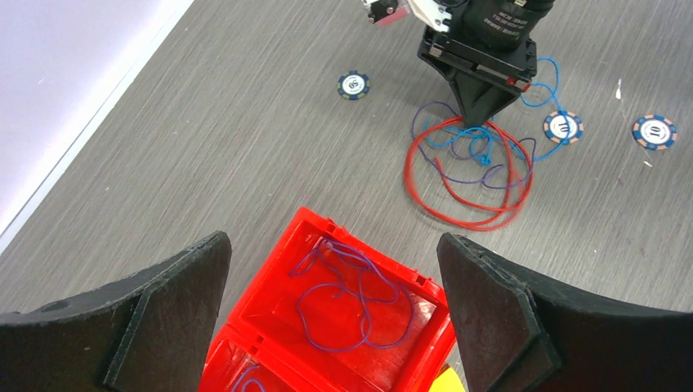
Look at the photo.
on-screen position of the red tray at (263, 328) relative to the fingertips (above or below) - below
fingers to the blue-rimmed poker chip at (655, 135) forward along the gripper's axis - 20.5 cm
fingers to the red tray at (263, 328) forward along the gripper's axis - 2.8 cm
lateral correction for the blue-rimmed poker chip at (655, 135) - right
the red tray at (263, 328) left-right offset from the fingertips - left: 6.9 cm
